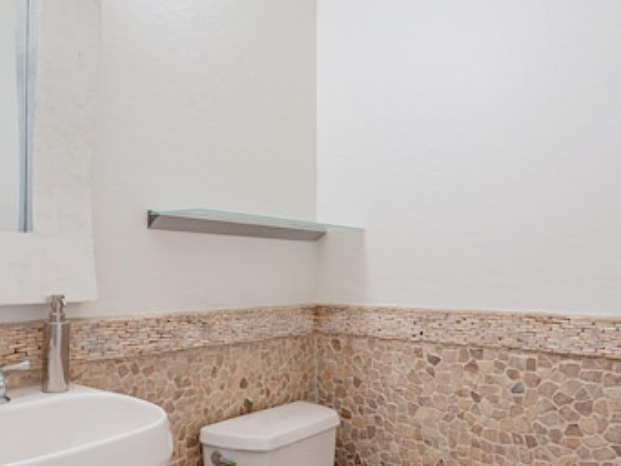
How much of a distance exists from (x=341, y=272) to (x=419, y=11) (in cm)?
89

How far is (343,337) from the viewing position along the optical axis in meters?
1.90

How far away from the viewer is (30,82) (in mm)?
1212

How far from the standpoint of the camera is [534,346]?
1515 millimetres

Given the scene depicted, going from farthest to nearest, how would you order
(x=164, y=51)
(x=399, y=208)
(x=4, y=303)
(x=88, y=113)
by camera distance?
1. (x=399, y=208)
2. (x=164, y=51)
3. (x=88, y=113)
4. (x=4, y=303)

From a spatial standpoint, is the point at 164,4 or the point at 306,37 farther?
the point at 306,37

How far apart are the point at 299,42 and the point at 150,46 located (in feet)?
2.19

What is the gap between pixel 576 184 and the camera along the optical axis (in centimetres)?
152

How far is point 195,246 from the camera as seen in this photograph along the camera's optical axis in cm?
157

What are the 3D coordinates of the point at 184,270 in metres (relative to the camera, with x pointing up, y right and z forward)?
(-0.11, -0.36, 1.53)

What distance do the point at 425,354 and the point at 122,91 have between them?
116 cm

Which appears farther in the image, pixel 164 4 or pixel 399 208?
pixel 399 208

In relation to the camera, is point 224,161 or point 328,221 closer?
point 224,161

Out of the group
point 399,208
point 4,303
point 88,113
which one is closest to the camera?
point 4,303

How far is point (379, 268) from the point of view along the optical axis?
6.04 feet

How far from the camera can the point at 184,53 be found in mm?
1580

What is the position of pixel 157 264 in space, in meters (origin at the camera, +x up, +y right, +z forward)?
(-0.09, -0.42, 1.46)

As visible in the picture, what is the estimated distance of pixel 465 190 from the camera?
5.57ft

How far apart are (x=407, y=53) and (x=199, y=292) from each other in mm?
1028

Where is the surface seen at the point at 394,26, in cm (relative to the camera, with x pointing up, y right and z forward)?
(68, 27, 188)

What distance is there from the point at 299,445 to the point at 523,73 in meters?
1.24

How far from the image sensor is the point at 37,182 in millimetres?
1186

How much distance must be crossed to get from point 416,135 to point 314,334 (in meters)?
0.77
